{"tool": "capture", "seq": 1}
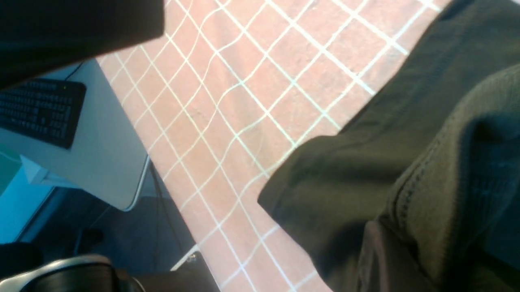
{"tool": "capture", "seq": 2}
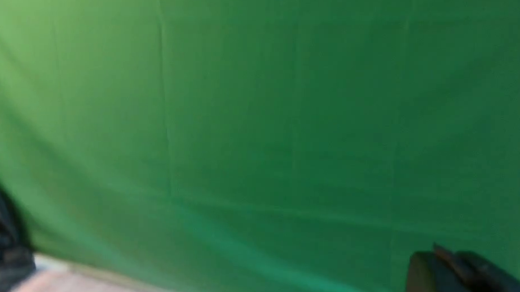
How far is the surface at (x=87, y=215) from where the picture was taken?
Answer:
85.4 centimeters, roughly.
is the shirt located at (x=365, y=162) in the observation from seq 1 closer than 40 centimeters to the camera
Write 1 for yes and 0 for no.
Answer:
1
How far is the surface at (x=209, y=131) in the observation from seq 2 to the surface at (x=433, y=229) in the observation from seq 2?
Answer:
Around 33.0 centimeters.
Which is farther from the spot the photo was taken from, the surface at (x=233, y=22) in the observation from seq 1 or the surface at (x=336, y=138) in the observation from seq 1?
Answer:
The more distant is the surface at (x=233, y=22) in the observation from seq 1.
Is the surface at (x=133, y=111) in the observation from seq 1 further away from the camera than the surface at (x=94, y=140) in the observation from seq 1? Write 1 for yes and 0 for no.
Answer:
0
